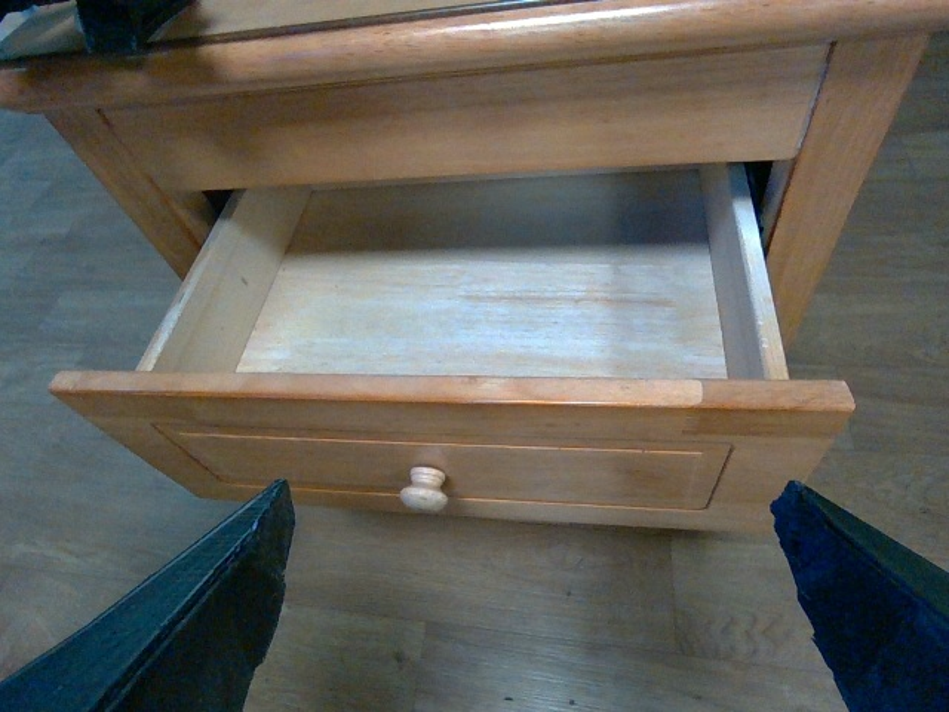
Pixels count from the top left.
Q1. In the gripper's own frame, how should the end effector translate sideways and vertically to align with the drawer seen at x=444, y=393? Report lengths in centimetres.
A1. left by 2.1 centimetres; down by 6.4 centimetres

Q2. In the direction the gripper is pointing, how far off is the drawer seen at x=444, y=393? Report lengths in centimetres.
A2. 13.0 centimetres

